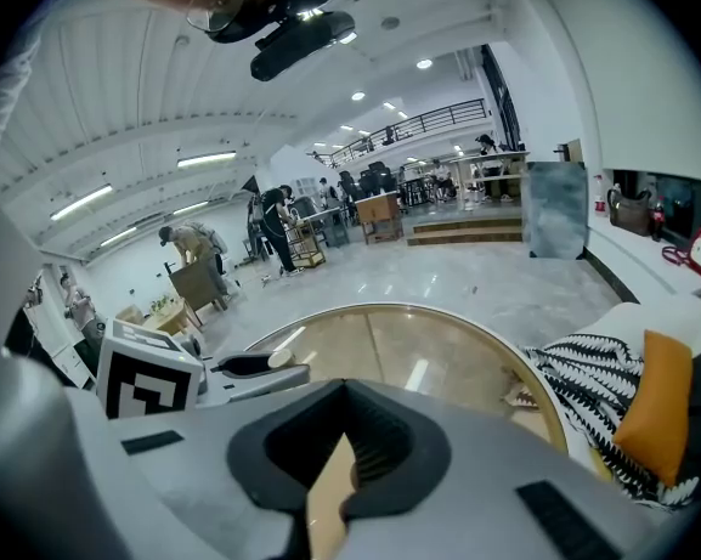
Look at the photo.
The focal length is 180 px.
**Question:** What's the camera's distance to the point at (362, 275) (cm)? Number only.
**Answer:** 188.4

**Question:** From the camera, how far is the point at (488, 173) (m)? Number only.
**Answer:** 2.354

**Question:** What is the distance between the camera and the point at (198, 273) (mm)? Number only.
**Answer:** 1826

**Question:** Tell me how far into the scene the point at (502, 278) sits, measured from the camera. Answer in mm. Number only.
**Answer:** 1087

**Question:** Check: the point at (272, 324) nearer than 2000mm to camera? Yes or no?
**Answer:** yes

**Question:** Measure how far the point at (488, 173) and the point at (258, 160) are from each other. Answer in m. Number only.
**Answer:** 4.738

